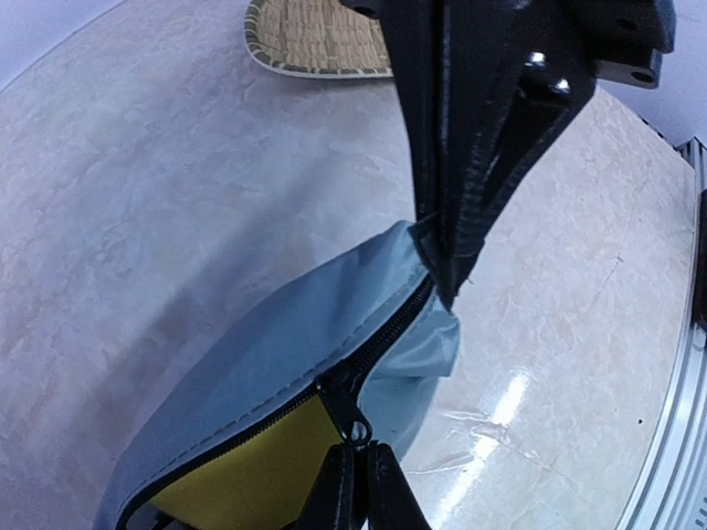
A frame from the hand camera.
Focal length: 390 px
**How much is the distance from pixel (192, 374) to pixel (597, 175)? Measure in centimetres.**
about 37.4 centimetres

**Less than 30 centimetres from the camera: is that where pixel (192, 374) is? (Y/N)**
Y

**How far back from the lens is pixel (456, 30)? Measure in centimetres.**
about 8.0 centimetres

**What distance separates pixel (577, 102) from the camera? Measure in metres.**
about 0.103 metres

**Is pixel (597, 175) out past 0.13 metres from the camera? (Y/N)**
Y

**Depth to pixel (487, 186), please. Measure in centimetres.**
about 11.3 centimetres

